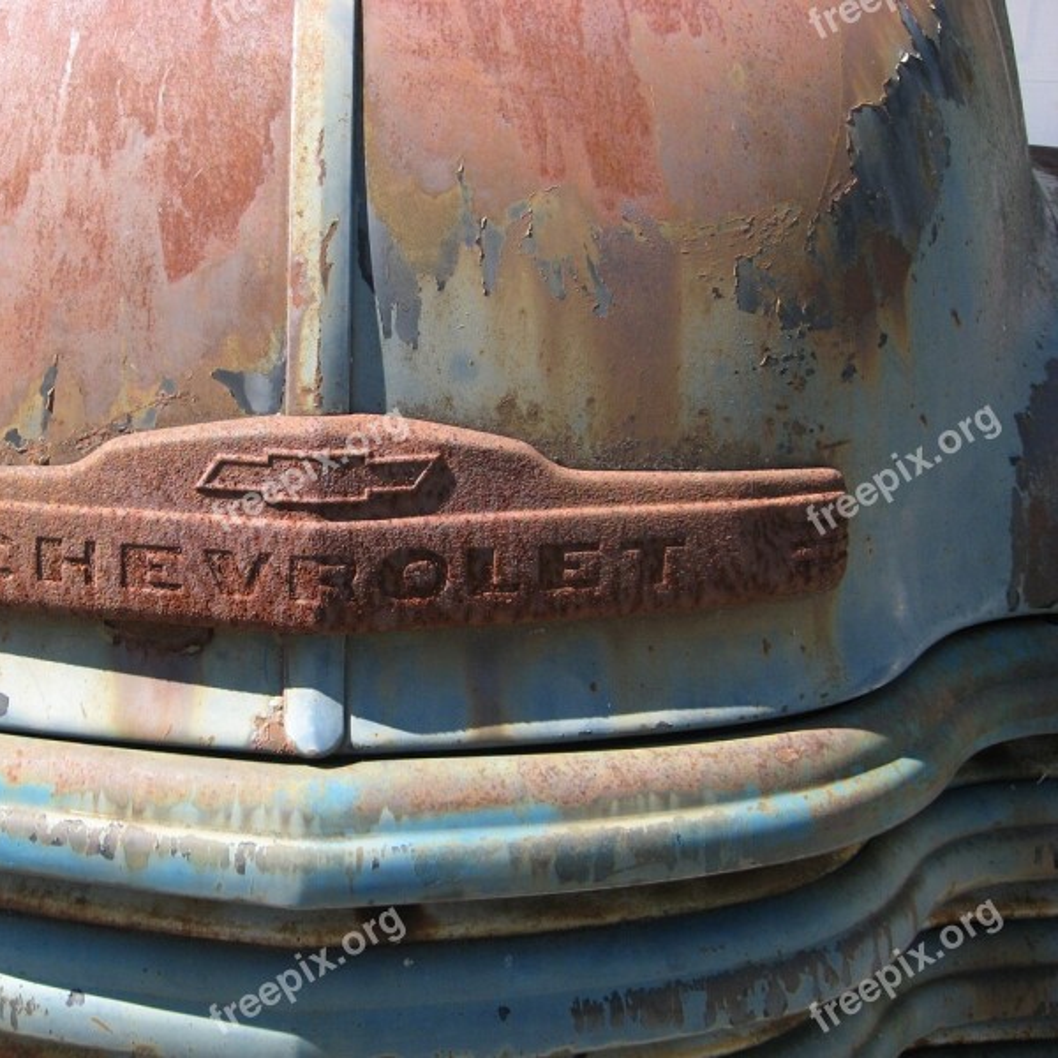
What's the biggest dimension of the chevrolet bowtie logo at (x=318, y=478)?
10.5 cm.
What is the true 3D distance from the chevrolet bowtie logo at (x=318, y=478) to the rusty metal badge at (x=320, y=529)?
2.3 cm.
